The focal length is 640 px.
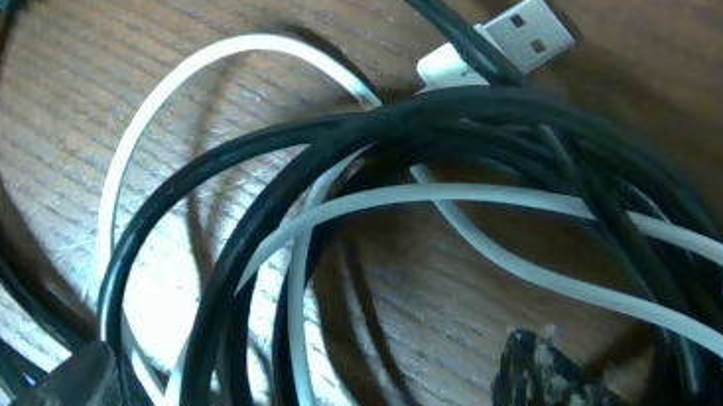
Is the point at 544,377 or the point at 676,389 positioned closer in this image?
the point at 544,377

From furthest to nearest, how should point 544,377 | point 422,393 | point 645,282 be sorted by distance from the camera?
point 422,393
point 645,282
point 544,377

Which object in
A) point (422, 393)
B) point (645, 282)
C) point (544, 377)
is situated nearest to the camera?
point (544, 377)

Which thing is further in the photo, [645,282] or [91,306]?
[91,306]

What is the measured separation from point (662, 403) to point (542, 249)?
0.118ft

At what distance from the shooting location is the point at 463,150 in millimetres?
118

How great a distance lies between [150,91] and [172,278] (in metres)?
0.042

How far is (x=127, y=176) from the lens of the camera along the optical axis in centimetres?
13.9

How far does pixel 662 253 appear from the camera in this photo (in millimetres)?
115

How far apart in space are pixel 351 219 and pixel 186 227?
3.7cm

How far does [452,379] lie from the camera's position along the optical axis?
133mm

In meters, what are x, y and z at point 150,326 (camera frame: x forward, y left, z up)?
(0.141, 0.048, -0.028)

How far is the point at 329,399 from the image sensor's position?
137mm

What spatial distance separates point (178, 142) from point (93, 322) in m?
0.047

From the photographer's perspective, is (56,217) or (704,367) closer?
(704,367)

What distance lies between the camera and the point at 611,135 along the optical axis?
0.110 metres

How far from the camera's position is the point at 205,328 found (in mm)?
113

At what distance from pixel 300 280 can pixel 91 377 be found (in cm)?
4.4

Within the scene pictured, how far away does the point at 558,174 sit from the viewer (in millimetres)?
117

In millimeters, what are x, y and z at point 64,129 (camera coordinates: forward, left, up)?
(140, 68, 17)

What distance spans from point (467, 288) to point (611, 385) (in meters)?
0.032

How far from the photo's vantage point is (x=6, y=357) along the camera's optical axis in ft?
0.466

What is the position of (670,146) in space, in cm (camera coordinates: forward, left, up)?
(12.4, -5.7, 1.1)
